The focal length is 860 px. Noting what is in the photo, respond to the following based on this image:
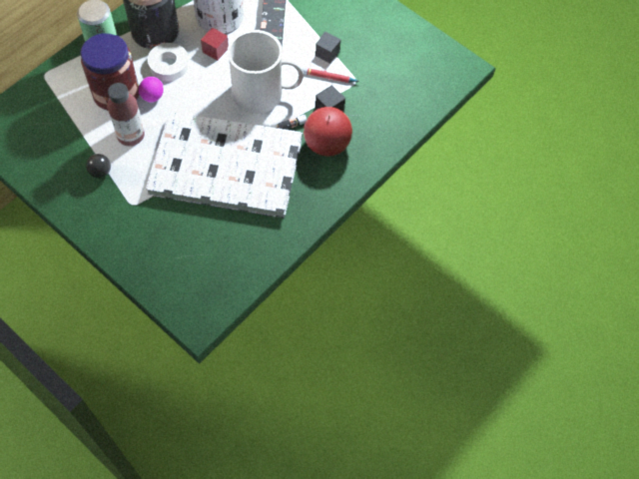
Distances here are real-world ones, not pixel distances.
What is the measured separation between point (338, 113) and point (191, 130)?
24.9cm

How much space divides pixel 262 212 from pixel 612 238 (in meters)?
1.11

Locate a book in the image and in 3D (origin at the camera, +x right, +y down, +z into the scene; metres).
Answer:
[225,164], at (-0.154, -0.123, 1.405)

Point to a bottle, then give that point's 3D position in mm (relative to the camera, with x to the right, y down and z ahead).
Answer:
(125, 116), at (-308, -196, 1364)

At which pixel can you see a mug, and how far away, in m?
[261,84], 1.406 m

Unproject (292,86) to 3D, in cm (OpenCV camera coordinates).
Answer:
(-4.7, -26.1, 146.4)

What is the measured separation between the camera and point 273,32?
1514 mm

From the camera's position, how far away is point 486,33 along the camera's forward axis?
2.42 metres

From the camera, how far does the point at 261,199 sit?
4.518 ft

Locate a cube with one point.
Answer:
(215, 44)

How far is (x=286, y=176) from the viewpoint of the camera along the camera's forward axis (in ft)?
4.59

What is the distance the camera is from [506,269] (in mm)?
2081

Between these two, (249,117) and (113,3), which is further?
(113,3)

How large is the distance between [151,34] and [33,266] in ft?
2.62

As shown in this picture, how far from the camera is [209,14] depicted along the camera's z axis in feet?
4.93

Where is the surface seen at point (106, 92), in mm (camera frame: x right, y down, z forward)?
(-351, -243, 1414)

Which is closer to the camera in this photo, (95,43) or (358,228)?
(95,43)

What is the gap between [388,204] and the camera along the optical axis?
215.4 cm

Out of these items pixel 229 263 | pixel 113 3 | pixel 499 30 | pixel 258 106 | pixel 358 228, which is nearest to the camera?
pixel 229 263

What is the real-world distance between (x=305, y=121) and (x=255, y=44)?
15.3 cm

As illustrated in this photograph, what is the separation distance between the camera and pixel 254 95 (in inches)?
56.31
